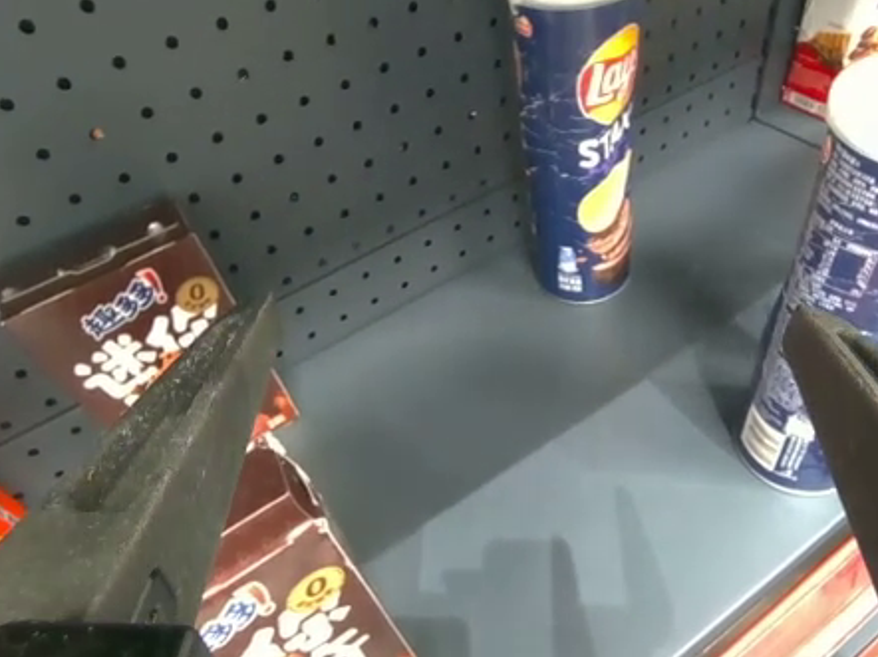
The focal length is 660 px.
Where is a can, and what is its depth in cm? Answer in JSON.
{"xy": [575, 26], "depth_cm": 31.1}
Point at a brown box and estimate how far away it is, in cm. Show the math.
Location: (108, 302)
Edges: (41, 362), (185, 223)
Apparent size = sqrt((185 - 41)**2 + (362 - 223)**2) = 200 px
Physical size ~ 9.3 cm
Distance from the camera = focal length * physical size / apparent size = 660 * 9.3 / 200 = 30.7 cm
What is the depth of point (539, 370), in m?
0.42
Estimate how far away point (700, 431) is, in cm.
37.8
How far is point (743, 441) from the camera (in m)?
0.36
